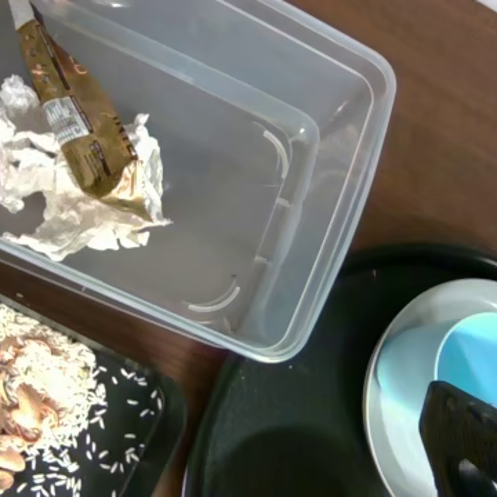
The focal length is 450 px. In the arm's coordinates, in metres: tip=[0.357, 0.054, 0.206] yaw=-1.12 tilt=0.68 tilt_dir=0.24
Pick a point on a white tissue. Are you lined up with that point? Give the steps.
White tissue: pixel (86, 222)
Spot straight below the gripper: (152, 363)
Error right in the image ≈ -0.044 m
Error up in the image ≈ 0.083 m
Image right, in the arm's axes = (cos(yaw), sin(yaw)) = (cos(-1.12), sin(-1.12)) = (0.436, -0.900)
Image up, in the arm's axes = (-sin(yaw), cos(yaw)) = (0.900, 0.436)
Move = error right · image right + error up · image up = -0.044 · (0.436, -0.900) + 0.083 · (0.900, 0.436) = (0.056, 0.076) m
New position = tip + move = (0.357, 0.054) + (0.056, 0.076) = (0.413, 0.130) m
Length of the move = √(0.056² + 0.076²) = 0.094 m
Lined up (within 0.02 m)? 0.094 ≥ 0.02, so no
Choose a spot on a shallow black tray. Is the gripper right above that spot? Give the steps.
Shallow black tray: pixel (282, 446)
Spot straight below the gripper: (152, 363)
Error right in the image ≈ 0.091 m
Error up in the image ≈ -0.055 m
Image right, in the arm's axes = (cos(yaw), sin(yaw)) = (cos(-1.12), sin(-1.12)) = (0.436, -0.900)
Image up, in the arm's axes = (-sin(yaw), cos(yaw)) = (0.900, 0.436)
Move = error right · image right + error up · image up = 0.091 · (0.436, -0.900) + (-0.055) · (0.900, 0.436) = (-0.010, -0.106) m
New position = tip + move = (0.357, 0.054) + (-0.010, -0.106) = (0.347, -0.052) m
Length of the move = √((-0.010)² + (-0.106)²) = 0.106 m
Lined up (within 0.02 m)? 0.106 ≥ 0.02, so no
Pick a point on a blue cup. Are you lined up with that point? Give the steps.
Blue cup: pixel (481, 352)
Spot straight below the gripper: (152, 363)
Error right in the image ≈ 0.205 m
Error up in the image ≈ 0.010 m
Image right, in the arm's axes = (cos(yaw), sin(yaw)) = (cos(-1.12), sin(-1.12)) = (0.436, -0.900)
Image up, in the arm's axes = (-sin(yaw), cos(yaw)) = (0.900, 0.436)
Move = error right · image right + error up · image up = 0.205 · (0.436, -0.900) + 0.010 · (0.900, 0.436) = (0.098, -0.180) m
New position = tip + move = (0.357, 0.054) + (0.098, -0.180) = (0.455, -0.126) m
Length of the move = √(0.098² + (-0.180)²) = 0.205 m
Lined up (within 0.02 m)? 0.205 ≥ 0.02, so no
